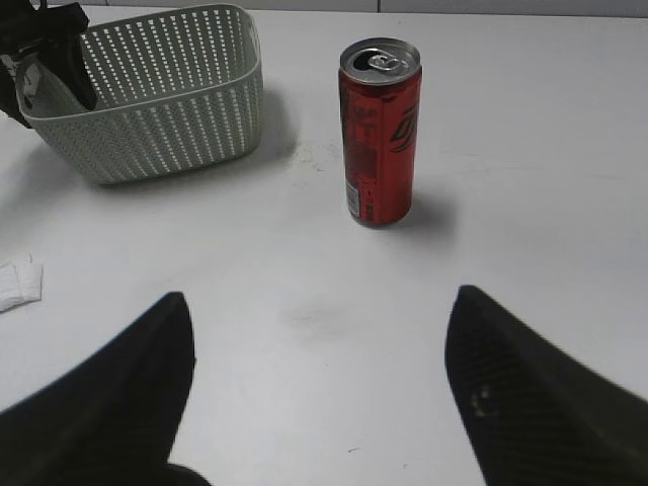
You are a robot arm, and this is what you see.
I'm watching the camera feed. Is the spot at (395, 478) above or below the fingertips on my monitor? Below
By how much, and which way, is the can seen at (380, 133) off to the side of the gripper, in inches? Right 1.7 inches
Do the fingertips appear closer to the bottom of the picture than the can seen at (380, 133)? Yes
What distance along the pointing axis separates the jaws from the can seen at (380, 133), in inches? Approx. 8.6 inches
